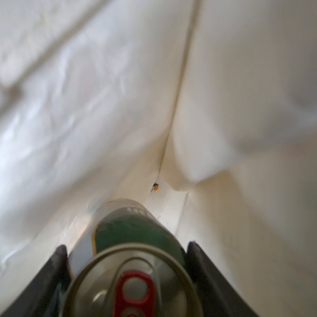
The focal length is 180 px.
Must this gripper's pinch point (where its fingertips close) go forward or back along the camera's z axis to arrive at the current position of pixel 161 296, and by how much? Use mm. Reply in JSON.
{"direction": "back", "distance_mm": 21}

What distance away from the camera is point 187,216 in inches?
10.71

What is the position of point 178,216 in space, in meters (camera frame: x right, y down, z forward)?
(0.026, 0.080, 0.271)

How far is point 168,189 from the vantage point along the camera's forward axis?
27.8 centimetres

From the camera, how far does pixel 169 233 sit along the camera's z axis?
0.089m

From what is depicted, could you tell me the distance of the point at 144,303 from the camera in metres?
0.070

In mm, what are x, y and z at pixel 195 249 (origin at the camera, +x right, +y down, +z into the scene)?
(17, 41, 91)

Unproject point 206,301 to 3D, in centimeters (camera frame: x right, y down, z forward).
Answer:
(1.8, 5.4, 7.8)

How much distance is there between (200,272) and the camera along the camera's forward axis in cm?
8.1

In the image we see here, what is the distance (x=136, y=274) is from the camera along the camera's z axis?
0.071 m

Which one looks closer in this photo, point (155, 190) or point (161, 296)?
point (161, 296)

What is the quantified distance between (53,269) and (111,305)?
0.028m

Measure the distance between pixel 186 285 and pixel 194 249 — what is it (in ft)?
0.062

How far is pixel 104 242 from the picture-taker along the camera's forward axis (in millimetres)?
72

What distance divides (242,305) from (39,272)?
0.248 ft

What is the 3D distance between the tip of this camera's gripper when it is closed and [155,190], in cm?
18.1

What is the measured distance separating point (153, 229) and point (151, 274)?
0.017m

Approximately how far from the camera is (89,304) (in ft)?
0.214

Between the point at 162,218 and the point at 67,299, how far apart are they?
21.2 cm

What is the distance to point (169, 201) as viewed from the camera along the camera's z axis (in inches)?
10.75
